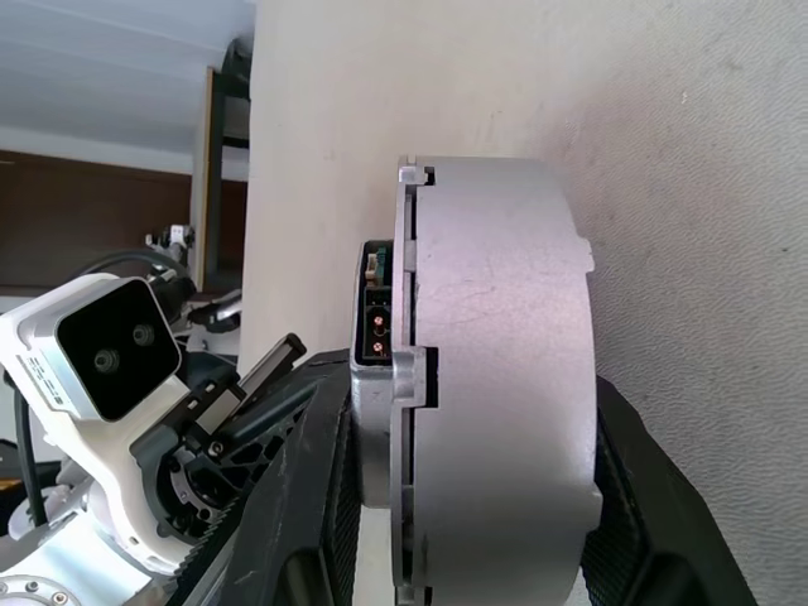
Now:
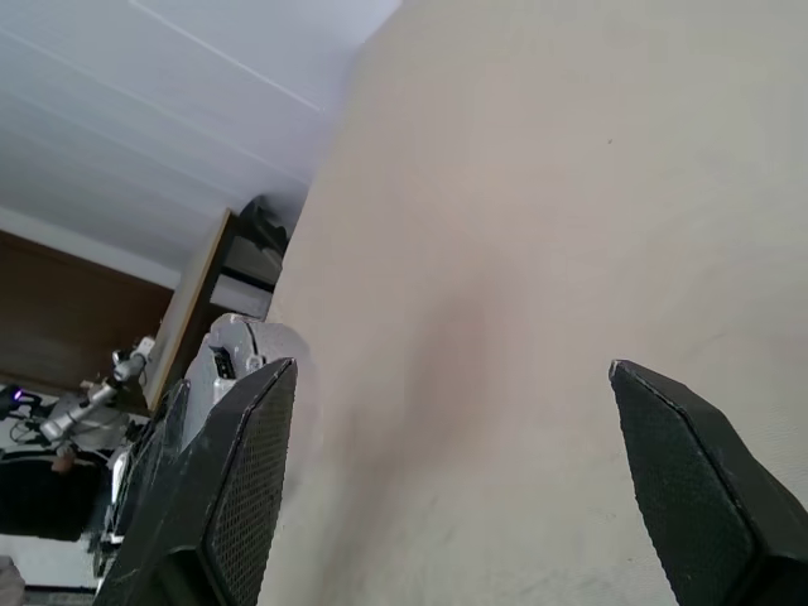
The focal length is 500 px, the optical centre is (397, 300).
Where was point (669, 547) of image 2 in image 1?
on the gripper
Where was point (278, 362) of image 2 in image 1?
on the gripper
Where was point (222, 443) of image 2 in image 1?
on the gripper
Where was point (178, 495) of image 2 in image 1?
on the gripper
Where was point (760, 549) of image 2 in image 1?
on the gripper
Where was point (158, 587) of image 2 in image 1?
on the gripper
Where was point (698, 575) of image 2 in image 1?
on the gripper
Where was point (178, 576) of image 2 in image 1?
on the gripper
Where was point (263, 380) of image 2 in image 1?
on the gripper
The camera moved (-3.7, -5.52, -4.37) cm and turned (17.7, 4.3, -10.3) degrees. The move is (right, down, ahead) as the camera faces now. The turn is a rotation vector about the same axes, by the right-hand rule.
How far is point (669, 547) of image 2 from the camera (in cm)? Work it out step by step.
Same point in image 1: it moves with the camera, so can't triangulate
Depth by eye ≈ 8.1 cm
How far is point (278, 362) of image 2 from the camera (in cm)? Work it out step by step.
Same point in image 1: it moves with the camera, so can't triangulate
Depth by eye ≈ 10.3 cm
